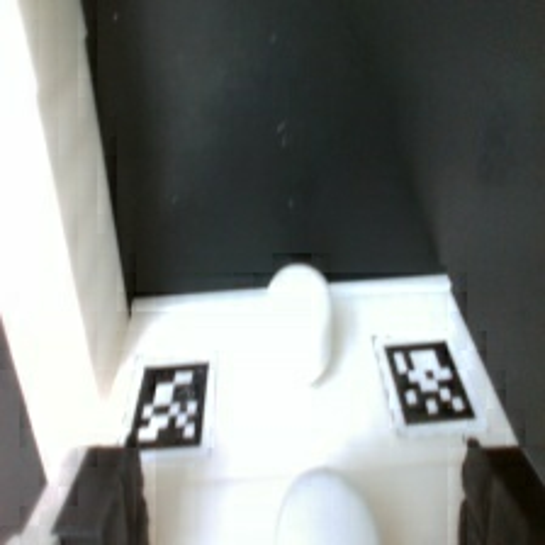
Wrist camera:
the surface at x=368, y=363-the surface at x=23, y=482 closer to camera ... surface at x=368, y=363
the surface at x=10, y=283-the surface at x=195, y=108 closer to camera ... surface at x=10, y=283
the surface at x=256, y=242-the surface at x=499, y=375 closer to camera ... surface at x=256, y=242
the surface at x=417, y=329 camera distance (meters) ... 0.126
